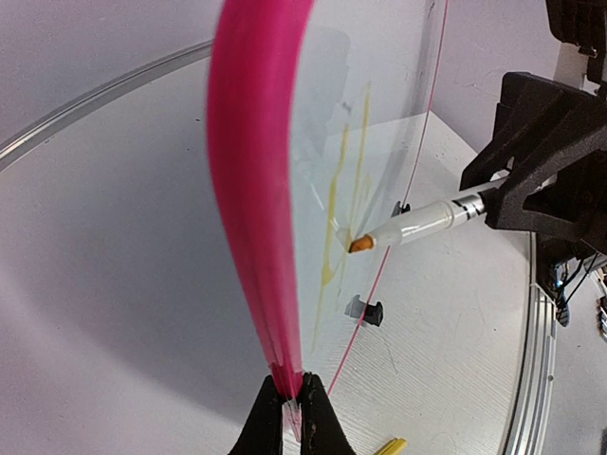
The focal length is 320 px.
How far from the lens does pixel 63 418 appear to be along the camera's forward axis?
0.588 ft

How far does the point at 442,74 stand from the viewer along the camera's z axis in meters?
0.633

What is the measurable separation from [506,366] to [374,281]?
0.270 metres

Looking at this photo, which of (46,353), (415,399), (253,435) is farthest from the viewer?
(415,399)

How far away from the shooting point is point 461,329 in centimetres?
38.0

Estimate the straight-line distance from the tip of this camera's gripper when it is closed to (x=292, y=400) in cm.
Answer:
1.6

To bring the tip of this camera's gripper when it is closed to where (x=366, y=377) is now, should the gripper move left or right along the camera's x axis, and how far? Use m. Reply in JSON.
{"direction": "right", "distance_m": 0.073}

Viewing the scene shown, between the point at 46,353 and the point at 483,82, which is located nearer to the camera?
the point at 46,353

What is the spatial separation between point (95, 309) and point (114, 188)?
0.128 metres

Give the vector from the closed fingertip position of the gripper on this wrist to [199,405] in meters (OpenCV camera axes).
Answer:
(-0.080, 0.101, 0.138)

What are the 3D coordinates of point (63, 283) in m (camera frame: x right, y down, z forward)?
(-0.207, 0.055, 0.233)

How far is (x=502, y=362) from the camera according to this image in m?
0.378

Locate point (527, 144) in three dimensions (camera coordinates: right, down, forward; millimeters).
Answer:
(95, -32, 106)

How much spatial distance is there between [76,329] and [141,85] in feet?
1.076

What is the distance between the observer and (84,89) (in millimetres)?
347

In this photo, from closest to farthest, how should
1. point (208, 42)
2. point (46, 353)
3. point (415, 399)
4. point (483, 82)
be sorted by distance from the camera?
point (46, 353)
point (415, 399)
point (208, 42)
point (483, 82)

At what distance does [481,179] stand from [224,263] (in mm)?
251

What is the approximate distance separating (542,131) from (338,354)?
26.7 cm

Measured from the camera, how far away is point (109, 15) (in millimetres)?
299

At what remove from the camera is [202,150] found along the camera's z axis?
1.200ft

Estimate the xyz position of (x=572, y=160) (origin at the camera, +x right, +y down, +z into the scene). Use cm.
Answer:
(10.5, -2.3, 9.0)

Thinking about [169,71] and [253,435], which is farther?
[169,71]

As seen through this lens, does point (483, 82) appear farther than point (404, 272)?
Yes

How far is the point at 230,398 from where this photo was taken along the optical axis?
0.804 ft

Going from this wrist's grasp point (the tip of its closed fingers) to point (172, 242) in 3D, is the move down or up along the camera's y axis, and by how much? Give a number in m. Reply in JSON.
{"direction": "up", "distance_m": 0.032}

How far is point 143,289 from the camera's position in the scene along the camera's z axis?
263mm

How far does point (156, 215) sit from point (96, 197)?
0.226 ft
